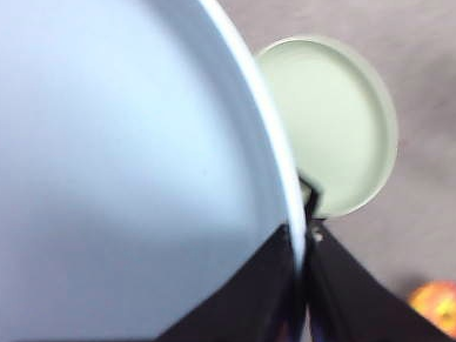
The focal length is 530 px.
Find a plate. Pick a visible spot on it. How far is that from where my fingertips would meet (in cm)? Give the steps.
Where the fingertips would meet: at (305, 258), depth ≈ 12.3 cm
Plate: at (333, 100), depth ≈ 57.6 cm
Ahead = object depth − fingertip depth = 57.6 − 12.3 = 45.3 cm
Right of the fingertips ≈ 3.3 cm
Down from the fingertips ≈ -6.2 cm
Distance = √(ahead² + right² + down²) = √(45.3² + 3.3² + (-6.2)²) = 45.8 cm
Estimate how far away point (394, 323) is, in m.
0.083
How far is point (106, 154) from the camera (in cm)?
16.8
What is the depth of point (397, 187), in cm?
65.0
